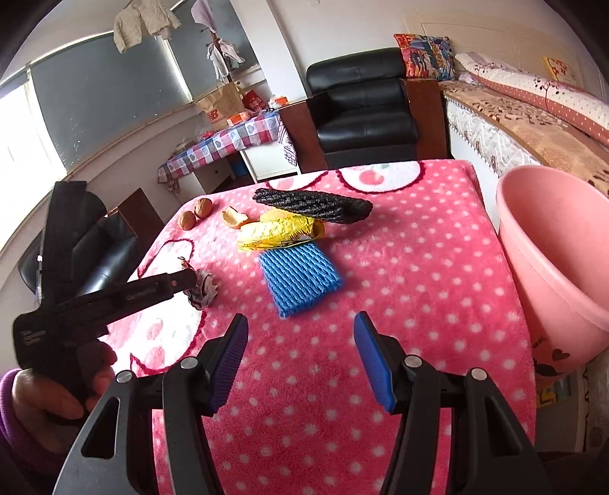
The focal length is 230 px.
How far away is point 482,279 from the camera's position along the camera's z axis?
0.135 m

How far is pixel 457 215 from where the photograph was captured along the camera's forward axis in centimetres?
19.0

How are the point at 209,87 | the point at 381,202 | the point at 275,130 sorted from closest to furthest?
the point at 381,202 < the point at 275,130 < the point at 209,87

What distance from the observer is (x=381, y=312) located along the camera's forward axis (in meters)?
0.159

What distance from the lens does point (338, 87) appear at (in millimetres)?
1347

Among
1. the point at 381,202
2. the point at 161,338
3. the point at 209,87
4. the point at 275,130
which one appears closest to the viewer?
the point at 161,338

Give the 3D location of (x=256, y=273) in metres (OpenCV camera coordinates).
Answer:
(-0.048, 0.015, 0.238)

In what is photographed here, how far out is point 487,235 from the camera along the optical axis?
157mm

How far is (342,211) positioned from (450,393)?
0.148 m

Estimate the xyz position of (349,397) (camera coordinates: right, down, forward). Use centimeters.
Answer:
(2.8, 8.3, 12.2)

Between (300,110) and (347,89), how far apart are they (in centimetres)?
51.7

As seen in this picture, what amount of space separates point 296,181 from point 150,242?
41.32 inches

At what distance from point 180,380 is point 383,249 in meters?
0.185

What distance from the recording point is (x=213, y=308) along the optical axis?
0.219m

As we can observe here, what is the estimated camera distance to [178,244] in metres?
0.353

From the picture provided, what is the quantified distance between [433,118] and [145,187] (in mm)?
2135

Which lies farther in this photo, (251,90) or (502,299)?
(251,90)

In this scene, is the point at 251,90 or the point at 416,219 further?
the point at 251,90

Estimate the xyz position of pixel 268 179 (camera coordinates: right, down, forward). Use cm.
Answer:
(-25.0, -56.6, 161.2)

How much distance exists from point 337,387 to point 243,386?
0.068m

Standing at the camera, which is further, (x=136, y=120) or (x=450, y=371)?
(x=136, y=120)

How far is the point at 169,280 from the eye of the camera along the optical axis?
146 mm

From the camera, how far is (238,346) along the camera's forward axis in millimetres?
102
